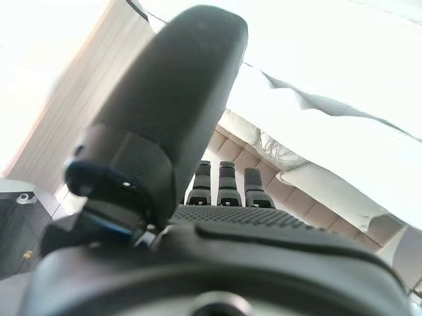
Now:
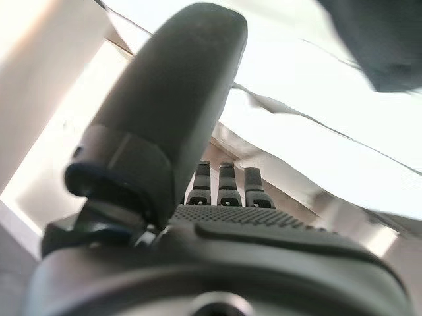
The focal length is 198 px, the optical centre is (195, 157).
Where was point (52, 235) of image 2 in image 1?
on the gripper
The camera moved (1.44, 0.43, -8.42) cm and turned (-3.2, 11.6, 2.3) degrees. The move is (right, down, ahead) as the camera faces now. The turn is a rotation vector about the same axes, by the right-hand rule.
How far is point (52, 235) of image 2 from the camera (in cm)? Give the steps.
Same point in image 1: it moves with the camera, so can't triangulate
Depth by eye ≈ 8.7 cm
